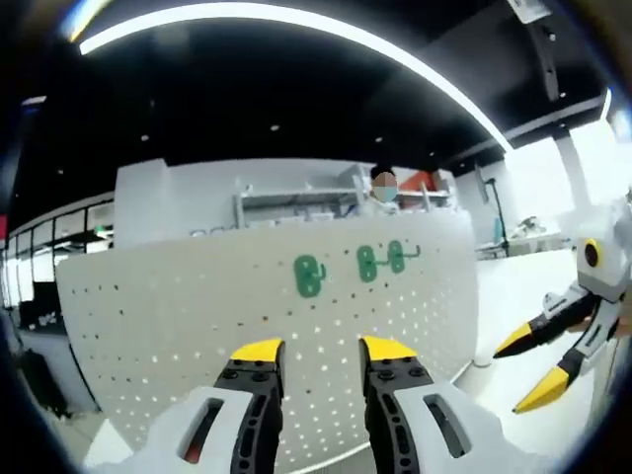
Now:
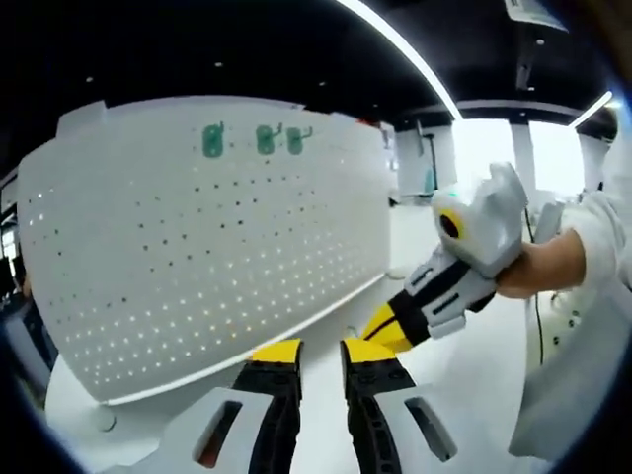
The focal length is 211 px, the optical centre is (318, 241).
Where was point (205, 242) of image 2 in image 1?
[306, 384]
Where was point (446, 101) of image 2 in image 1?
[495, 134]
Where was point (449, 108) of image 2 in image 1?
[499, 140]
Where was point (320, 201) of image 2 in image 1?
[421, 317]
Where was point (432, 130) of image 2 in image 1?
[490, 172]
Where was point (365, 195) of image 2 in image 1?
[460, 292]
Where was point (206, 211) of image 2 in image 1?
[307, 356]
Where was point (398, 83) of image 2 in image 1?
[448, 126]
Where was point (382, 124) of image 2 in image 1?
[441, 173]
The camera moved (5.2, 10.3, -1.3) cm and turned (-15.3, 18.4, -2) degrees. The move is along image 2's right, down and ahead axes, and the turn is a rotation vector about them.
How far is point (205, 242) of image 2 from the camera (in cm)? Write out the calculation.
Same point in image 1: (306, 384)
Lens distortion: too large to triangulate
Depth ≈ 23.3 cm
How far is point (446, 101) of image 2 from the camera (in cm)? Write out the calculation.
Same point in image 1: (495, 134)
Lens distortion: too large to triangulate
Depth ≈ 278.3 cm
